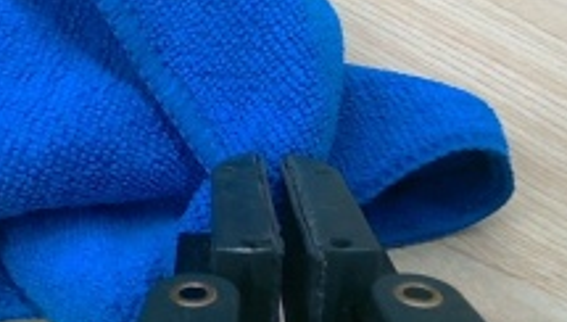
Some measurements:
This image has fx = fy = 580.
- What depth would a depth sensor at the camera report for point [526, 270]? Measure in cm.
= 14.4
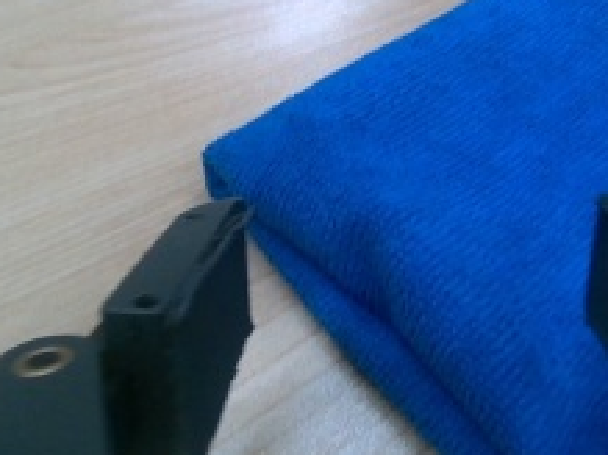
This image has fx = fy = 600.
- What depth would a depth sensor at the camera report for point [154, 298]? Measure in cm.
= 7.3
